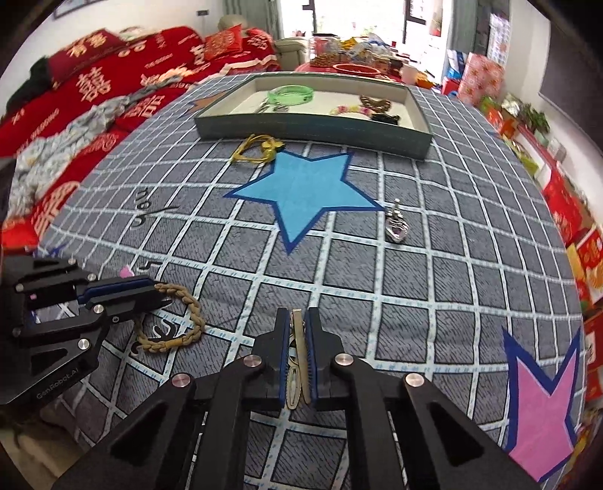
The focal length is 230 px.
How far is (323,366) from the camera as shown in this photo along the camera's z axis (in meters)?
0.08

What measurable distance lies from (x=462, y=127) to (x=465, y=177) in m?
0.18

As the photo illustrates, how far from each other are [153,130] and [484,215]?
0.52 meters

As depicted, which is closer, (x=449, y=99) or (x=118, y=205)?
(x=118, y=205)

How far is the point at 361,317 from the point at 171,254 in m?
0.15

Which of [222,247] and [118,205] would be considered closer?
[222,247]

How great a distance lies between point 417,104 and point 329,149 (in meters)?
0.17

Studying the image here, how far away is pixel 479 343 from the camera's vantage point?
0.11 metres

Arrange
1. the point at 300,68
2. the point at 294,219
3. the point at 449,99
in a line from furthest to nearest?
the point at 300,68 > the point at 449,99 > the point at 294,219

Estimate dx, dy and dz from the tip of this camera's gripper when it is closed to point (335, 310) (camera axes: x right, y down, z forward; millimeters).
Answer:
(23, -5, 6)

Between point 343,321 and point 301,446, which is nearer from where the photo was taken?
point 301,446

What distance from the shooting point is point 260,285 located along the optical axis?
148 millimetres

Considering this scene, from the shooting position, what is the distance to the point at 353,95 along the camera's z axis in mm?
323

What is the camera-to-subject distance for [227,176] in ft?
0.70

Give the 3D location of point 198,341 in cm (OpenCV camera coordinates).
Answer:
(-6.0, 5.2, 12.8)

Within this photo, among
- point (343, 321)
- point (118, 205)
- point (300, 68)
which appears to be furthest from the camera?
point (300, 68)

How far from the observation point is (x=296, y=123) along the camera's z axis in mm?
221

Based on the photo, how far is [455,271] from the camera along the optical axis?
0.14 m

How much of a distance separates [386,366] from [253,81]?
1.561 feet

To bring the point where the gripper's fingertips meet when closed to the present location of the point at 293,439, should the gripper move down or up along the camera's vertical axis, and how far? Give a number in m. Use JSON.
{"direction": "down", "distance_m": 0.061}

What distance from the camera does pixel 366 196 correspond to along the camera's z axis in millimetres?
186

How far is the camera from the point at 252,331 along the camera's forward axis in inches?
5.18

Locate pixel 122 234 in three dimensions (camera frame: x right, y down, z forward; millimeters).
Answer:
(-173, -23, 185)

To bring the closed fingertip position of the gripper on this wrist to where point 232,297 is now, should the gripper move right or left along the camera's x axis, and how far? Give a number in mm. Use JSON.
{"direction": "left", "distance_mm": 41}

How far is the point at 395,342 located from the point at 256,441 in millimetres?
98

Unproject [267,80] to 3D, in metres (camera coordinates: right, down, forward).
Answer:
(-0.053, -0.335, 0.344)

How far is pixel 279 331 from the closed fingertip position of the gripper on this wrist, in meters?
0.03
